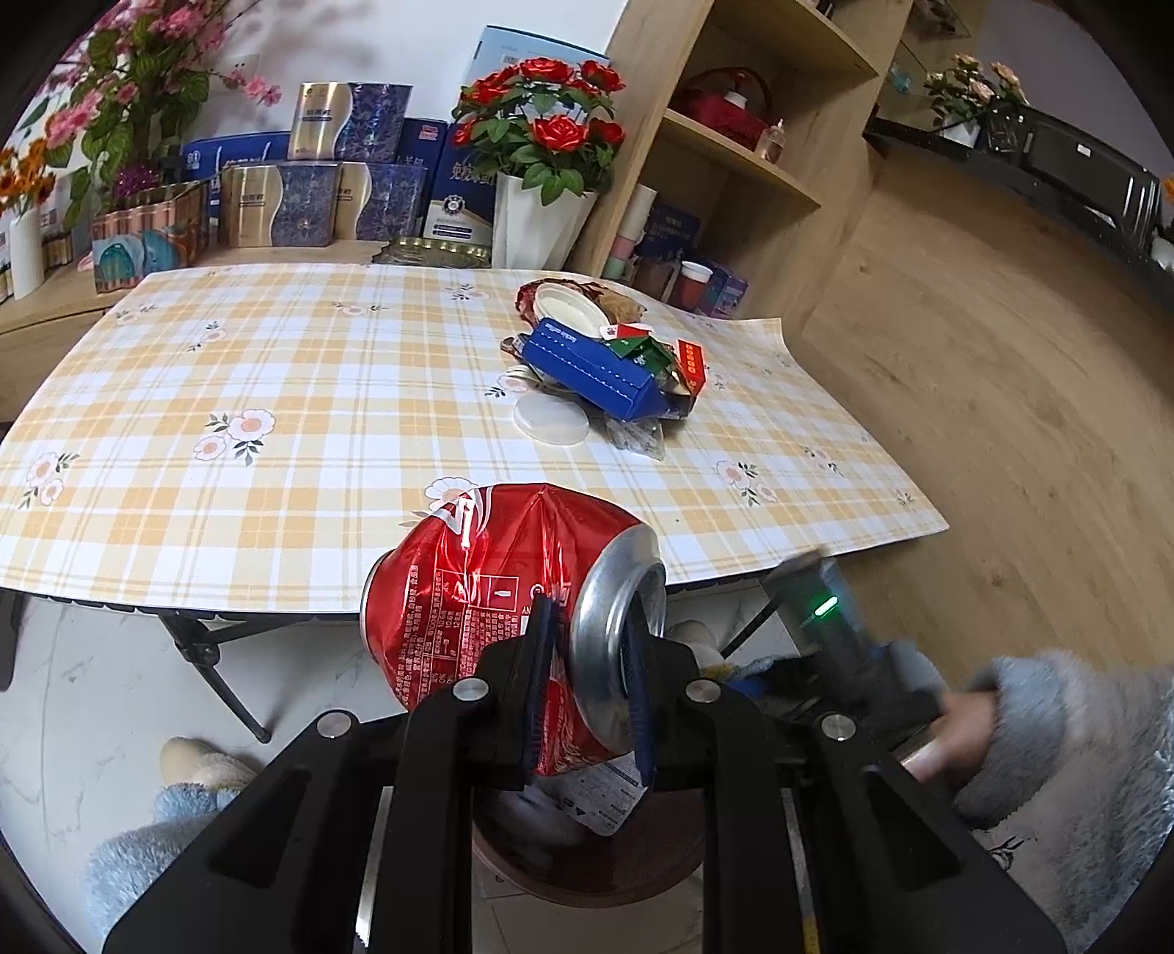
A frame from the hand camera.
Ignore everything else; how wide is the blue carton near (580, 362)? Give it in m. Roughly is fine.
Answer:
approximately 0.04 m
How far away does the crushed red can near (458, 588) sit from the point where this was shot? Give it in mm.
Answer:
approximately 130 mm
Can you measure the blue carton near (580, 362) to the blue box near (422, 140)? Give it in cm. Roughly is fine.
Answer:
approximately 71 cm
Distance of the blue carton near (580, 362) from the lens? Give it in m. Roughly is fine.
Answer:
approximately 0.36 m
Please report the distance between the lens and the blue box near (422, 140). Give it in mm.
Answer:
approximately 640 mm
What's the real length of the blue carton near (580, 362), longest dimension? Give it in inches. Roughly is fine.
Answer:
approximately 5 in
